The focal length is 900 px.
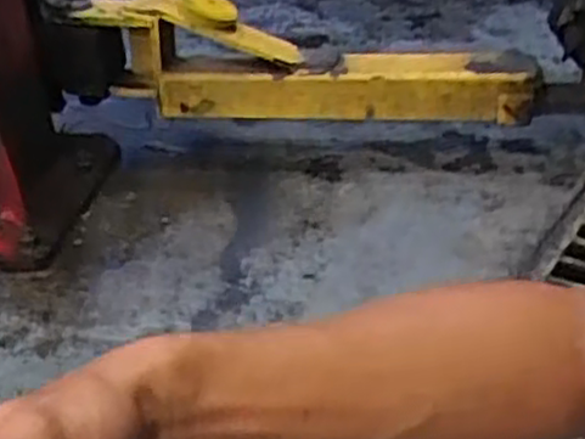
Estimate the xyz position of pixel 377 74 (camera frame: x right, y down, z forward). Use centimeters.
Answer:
(13.2, -22.5, 140.5)

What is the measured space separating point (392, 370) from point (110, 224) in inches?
38.22

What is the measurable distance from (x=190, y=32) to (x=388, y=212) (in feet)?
1.35

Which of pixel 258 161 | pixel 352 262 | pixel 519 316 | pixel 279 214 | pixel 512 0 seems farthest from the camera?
pixel 512 0

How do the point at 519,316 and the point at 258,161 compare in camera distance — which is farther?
the point at 258,161

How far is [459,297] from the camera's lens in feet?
1.48

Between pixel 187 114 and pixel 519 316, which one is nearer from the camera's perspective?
pixel 519 316

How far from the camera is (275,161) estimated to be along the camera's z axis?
5.015 feet

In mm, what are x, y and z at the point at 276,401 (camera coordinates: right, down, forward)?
(-7, 79, 391)

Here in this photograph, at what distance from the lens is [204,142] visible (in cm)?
154.4

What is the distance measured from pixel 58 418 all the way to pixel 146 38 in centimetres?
112.9

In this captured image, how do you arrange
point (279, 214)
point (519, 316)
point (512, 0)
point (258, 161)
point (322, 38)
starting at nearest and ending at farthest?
point (519, 316), point (279, 214), point (258, 161), point (322, 38), point (512, 0)

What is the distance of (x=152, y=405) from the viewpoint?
359 mm

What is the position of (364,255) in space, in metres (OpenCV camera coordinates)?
(0.099, 0.050, 1.254)

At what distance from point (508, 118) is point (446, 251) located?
0.970ft

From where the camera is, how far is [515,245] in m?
1.28

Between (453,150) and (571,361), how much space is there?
112.3 centimetres

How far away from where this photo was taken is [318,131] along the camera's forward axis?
1.57 metres

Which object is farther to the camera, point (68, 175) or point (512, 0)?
point (512, 0)

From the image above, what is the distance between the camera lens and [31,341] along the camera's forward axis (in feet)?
3.66

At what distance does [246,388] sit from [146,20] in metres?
1.06

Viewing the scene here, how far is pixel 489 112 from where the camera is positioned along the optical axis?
1.42 m

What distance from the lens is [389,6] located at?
225.3 centimetres
